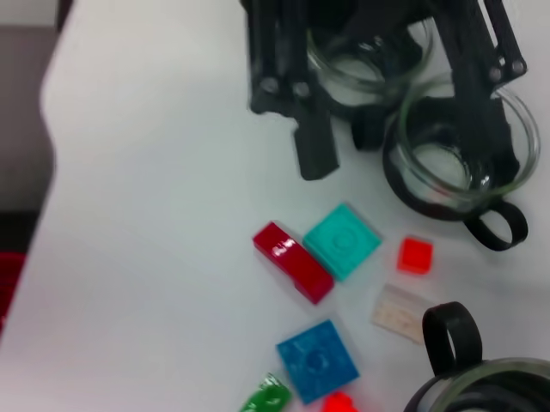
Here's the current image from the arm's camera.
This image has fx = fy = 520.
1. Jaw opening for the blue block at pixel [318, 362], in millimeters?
31
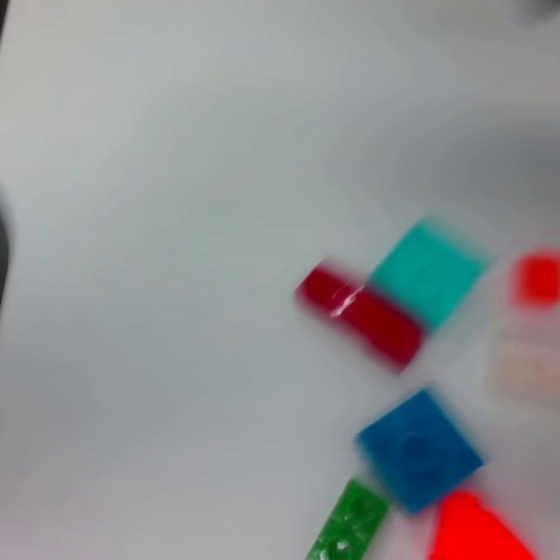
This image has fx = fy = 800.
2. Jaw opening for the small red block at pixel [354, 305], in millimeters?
17
